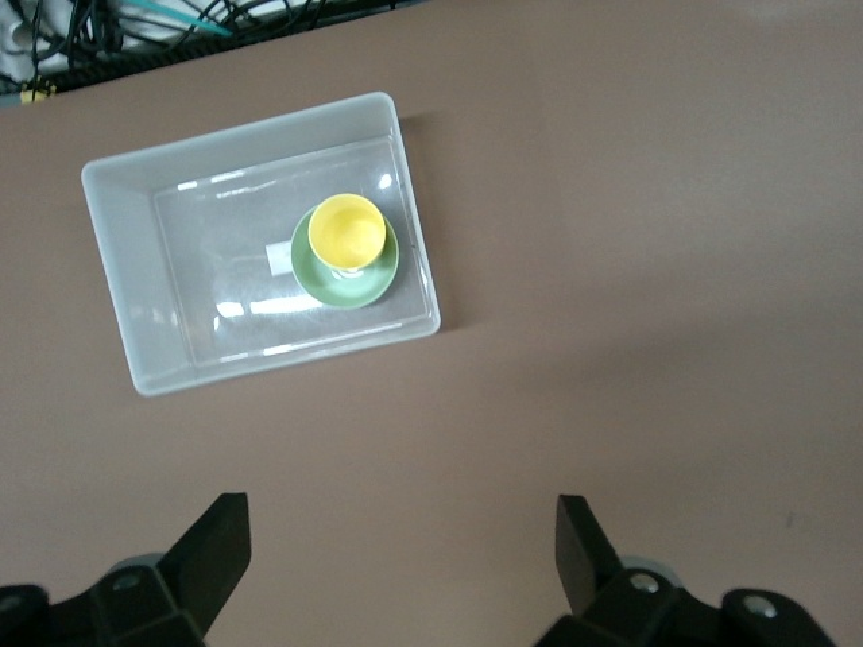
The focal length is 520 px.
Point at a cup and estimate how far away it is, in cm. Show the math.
Position in the image: (345, 225)
Endpoints: (309, 233), (386, 233)
Size in the image = 386 - 309 = 77 px
Actual size ≈ 7.7 cm
Depth = focal length * actual size / size in the image = 520 * 7.7 / 77 = 52.0 cm
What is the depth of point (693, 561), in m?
0.62
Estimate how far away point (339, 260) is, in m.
0.54
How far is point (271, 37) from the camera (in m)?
0.60
